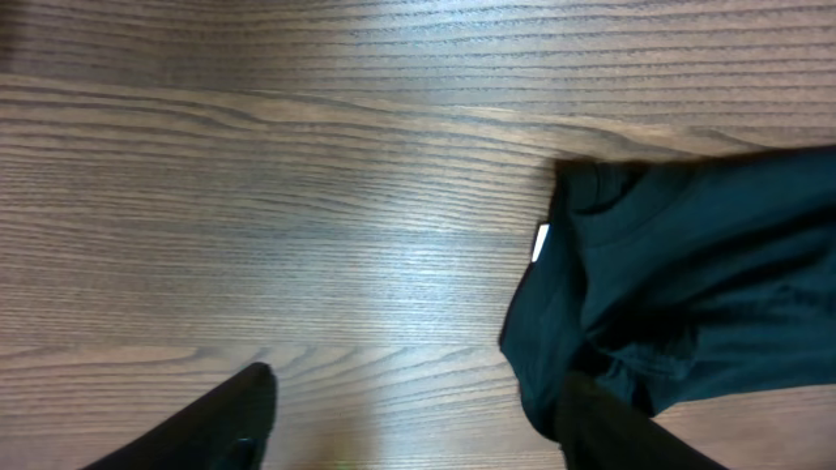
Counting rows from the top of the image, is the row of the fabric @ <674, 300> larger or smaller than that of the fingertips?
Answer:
Smaller.
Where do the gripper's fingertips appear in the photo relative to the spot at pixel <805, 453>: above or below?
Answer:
Above.
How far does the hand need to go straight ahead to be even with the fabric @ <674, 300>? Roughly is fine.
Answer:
0.17 m.
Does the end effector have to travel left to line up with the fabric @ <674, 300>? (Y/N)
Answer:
N
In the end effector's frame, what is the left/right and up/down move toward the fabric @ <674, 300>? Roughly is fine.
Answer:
Right: 0.18 m, down: 0.10 m.
